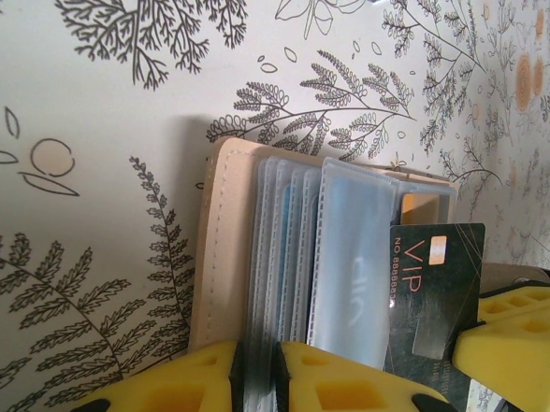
### Horizontal and vertical move so the jaws point at the black VIP card, in cm?
6.6 centimetres to the right, 0.1 centimetres up.

### how far ahead along the gripper direction is the black VIP card
(Unit: cm)
Approximately 4.9 centimetres.

